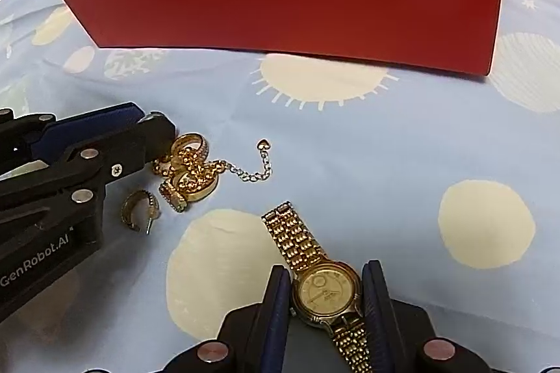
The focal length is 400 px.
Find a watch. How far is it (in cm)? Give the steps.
Pixel: (325, 294)
Edge pixels: (302, 319), (354, 270)
Apparent size = √((354 − 302)² + (319 − 270)²) = 71 px
True size ≈ 2.2 cm
Distance = focal length × true size / apparent size = 400 × 2.2 / 71 = 12.4 cm
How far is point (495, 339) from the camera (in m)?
0.108
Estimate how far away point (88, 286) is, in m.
0.141
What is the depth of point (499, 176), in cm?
13.6
